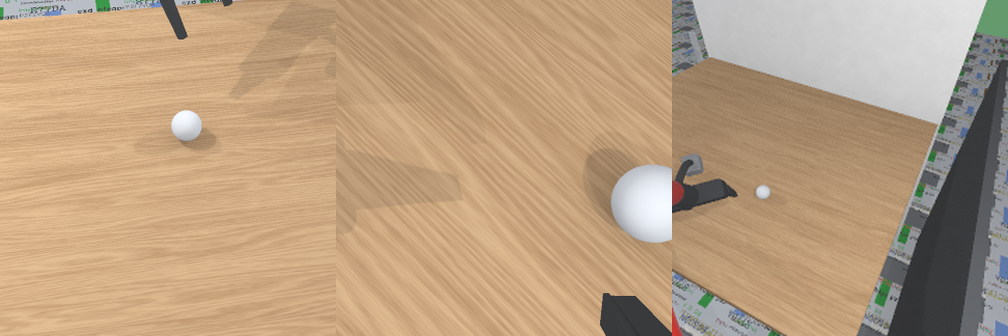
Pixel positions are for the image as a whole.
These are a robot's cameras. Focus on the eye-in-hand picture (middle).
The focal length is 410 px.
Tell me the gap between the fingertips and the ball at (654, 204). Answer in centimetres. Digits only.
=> 13.3
